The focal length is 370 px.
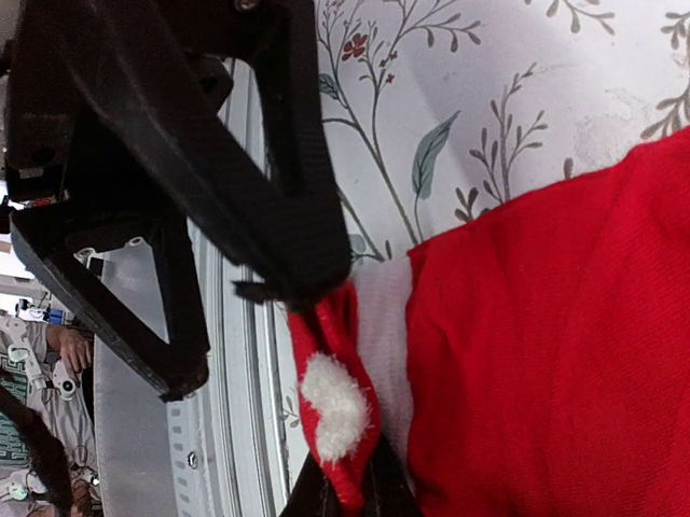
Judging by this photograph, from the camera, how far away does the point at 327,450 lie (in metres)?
0.064

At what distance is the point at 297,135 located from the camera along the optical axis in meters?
0.064

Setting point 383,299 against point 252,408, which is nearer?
point 383,299

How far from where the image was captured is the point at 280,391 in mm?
133

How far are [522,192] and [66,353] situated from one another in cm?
95.8

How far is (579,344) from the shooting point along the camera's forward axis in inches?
2.41

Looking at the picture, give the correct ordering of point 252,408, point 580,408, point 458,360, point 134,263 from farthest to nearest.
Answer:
point 134,263
point 252,408
point 458,360
point 580,408

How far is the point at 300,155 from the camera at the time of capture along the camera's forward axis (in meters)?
0.063

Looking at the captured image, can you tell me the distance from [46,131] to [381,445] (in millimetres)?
114

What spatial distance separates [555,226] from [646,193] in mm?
22

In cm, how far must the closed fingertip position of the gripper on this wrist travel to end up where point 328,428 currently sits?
3.4

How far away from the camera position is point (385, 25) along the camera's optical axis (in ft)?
0.432

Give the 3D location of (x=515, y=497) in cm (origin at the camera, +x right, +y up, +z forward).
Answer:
(3.6, -5.2, 6.1)

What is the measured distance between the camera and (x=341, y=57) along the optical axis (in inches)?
5.86

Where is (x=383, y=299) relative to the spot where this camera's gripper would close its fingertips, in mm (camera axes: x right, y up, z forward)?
(8, 41, 3)

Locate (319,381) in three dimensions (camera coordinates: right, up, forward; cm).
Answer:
(-0.6, -2.5, 7.1)

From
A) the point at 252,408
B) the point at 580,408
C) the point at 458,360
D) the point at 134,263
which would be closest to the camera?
the point at 580,408

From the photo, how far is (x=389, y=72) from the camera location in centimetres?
12.4

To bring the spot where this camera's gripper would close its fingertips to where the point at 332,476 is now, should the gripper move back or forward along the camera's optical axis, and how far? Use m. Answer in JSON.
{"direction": "back", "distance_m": 0.031}

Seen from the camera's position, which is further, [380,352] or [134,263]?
[134,263]

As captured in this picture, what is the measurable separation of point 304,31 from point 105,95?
0.047 m

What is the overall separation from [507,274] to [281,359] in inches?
3.61

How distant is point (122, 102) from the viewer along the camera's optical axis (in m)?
0.042

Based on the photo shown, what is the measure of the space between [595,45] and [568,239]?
0.056 meters

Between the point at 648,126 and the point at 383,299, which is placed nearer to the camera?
the point at 648,126

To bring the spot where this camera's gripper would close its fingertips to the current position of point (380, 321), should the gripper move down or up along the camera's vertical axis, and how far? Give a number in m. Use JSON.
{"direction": "up", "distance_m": 0.035}

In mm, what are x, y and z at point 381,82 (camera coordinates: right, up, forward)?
(13, 65, 127)
